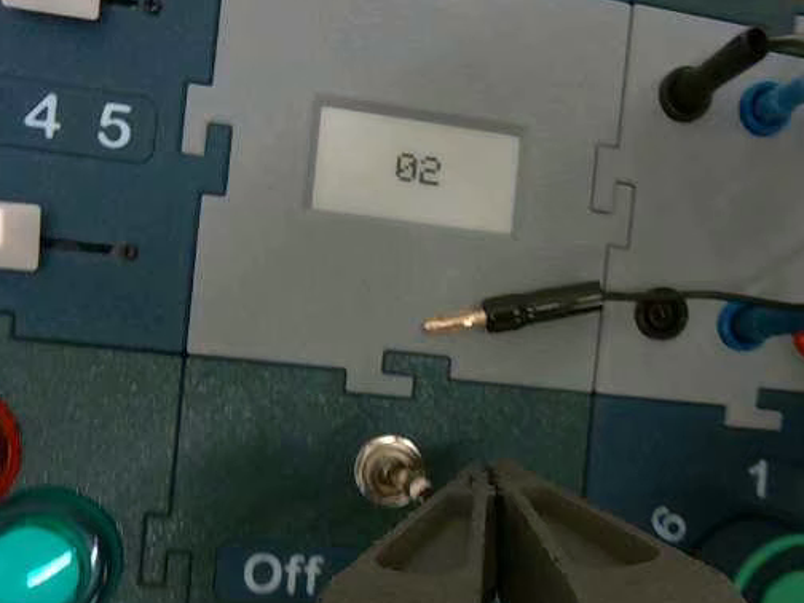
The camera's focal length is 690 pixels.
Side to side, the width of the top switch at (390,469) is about 1.8 centimeters.
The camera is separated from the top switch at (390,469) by 17.4 centimeters.
